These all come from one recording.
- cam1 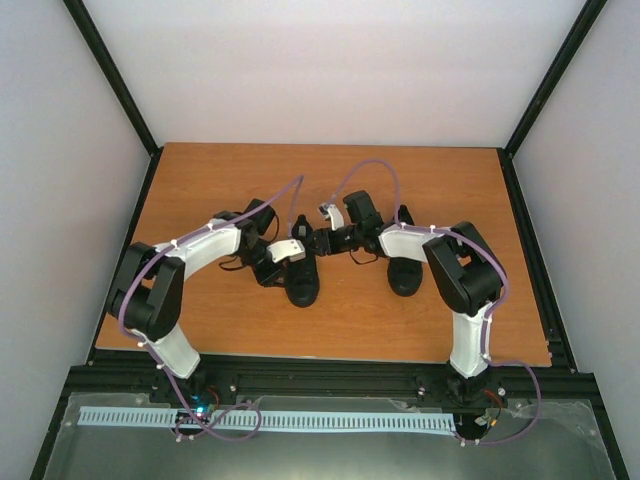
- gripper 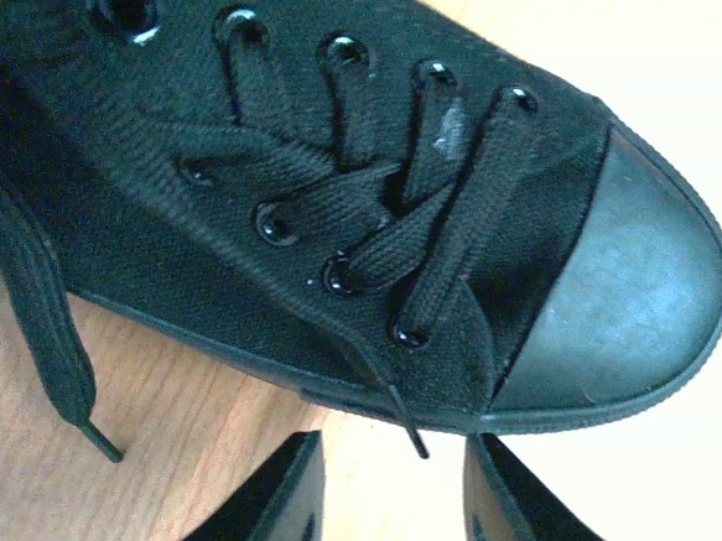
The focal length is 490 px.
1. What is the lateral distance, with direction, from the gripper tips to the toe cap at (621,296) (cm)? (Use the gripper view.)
right 4.6 cm
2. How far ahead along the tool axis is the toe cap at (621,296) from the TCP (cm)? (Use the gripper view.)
1.7 cm
